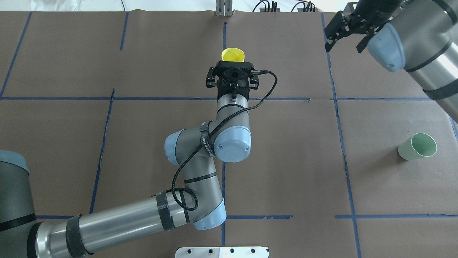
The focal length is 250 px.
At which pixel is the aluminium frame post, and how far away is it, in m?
(223, 8), 0.991 m
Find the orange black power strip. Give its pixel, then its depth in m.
(263, 6), 1.141 m
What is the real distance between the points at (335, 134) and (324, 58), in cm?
31.1
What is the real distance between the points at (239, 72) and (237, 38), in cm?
49.3
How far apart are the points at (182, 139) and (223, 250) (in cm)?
35.2
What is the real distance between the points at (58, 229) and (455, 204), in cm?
106.3
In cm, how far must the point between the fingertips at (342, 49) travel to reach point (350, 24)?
9.4
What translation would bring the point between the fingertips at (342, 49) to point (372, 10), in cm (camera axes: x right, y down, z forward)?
-0.1, -3.4, -13.8
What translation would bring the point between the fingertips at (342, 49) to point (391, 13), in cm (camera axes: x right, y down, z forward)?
4.0, -3.2, -13.4
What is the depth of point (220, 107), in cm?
56.7
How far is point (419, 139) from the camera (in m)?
0.796
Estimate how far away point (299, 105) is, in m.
0.892
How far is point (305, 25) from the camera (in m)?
1.021
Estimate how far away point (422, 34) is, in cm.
39.8
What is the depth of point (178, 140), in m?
0.549
